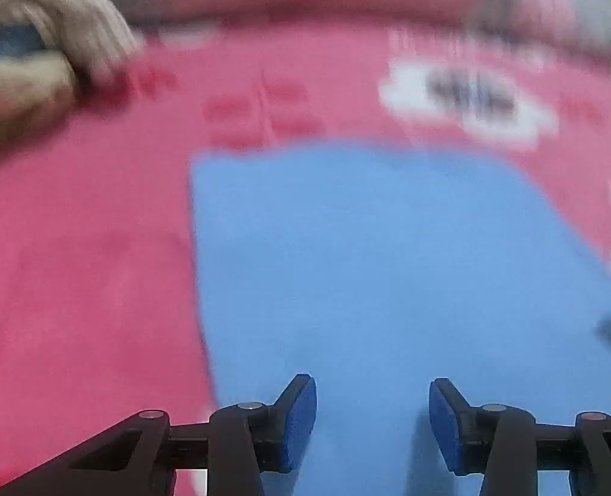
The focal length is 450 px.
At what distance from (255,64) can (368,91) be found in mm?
141

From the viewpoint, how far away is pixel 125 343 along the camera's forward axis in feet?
0.615

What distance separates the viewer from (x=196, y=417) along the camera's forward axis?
163mm

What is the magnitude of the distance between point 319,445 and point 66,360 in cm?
11.6

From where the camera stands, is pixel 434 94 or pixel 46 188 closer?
pixel 46 188

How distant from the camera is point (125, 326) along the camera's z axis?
0.640ft

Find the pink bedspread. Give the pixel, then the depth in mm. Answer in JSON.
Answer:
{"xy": [38, 307], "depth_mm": 198}

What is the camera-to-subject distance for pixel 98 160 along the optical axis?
322 millimetres

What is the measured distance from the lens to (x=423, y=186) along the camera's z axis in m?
0.302

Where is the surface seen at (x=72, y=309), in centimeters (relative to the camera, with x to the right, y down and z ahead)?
(-11.5, 2.7, 20.0)

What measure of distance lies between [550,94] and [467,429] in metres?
0.643

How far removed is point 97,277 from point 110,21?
0.261 m

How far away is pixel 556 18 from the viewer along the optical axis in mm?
773

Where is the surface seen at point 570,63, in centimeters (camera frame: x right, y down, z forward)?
(56.4, -42.4, 81.8)

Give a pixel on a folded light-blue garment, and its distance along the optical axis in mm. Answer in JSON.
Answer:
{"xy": [382, 271], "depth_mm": 233}

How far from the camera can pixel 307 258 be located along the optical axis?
23.7 centimetres

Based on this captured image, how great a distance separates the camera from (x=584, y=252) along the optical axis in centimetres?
26.1

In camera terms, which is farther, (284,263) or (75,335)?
(284,263)
